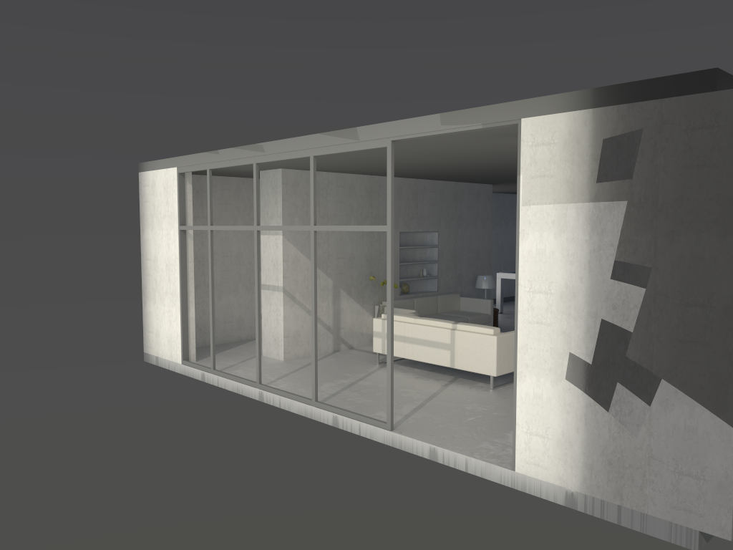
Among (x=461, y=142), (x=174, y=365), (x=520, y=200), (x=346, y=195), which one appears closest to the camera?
(x=520, y=200)

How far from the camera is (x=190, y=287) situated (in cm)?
817

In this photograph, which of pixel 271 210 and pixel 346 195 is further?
pixel 346 195

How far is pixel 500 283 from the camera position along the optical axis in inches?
502

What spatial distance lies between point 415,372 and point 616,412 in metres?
3.83

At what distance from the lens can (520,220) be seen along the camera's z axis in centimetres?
443

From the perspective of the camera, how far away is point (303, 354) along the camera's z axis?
8.56 m

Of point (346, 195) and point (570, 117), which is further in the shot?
point (346, 195)

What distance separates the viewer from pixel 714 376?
3.57m

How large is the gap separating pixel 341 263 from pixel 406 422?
362 cm

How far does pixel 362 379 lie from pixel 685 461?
4.09 meters

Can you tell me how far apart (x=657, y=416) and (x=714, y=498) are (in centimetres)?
52

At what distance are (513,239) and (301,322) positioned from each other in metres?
7.79

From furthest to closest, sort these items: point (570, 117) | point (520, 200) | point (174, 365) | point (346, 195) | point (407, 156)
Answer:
point (346, 195), point (174, 365), point (407, 156), point (520, 200), point (570, 117)

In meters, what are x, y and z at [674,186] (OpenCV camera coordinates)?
(1.78, -0.51, 3.67)

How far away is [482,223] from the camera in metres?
11.2

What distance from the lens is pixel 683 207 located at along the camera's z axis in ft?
12.0

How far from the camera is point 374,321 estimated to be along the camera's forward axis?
26.6 feet

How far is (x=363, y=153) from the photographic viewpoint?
6473 millimetres

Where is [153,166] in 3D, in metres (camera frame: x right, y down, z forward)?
(-2.82, -1.44, 8.40)

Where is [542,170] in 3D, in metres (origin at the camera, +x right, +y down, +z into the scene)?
(1.19, -0.70, 4.28)

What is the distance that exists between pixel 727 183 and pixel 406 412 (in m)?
3.52

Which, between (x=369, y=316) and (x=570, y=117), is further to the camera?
(x=369, y=316)
